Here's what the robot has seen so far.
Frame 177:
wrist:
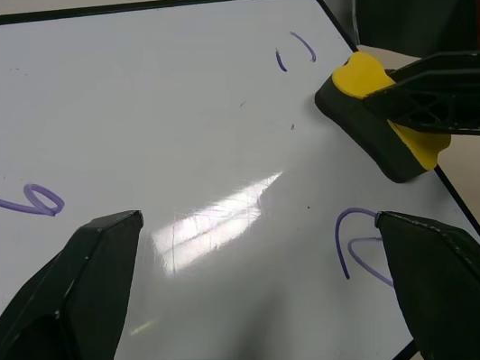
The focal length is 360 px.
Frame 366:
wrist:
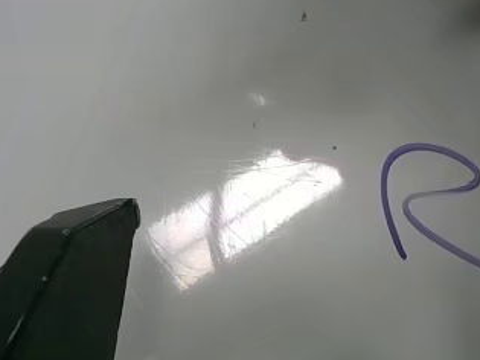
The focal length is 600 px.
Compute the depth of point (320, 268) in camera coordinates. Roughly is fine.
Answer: 15 cm.
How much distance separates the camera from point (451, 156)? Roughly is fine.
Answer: 17 cm.
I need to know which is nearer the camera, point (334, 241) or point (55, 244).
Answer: Point (55, 244).
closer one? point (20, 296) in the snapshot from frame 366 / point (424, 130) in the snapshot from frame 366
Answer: Point (20, 296) in the snapshot from frame 366.
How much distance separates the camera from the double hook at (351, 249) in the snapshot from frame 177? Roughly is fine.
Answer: 16 cm.
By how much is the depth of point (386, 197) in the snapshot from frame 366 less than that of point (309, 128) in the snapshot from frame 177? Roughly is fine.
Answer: 3 cm.
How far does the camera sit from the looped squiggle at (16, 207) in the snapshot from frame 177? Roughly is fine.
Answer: 12 cm.
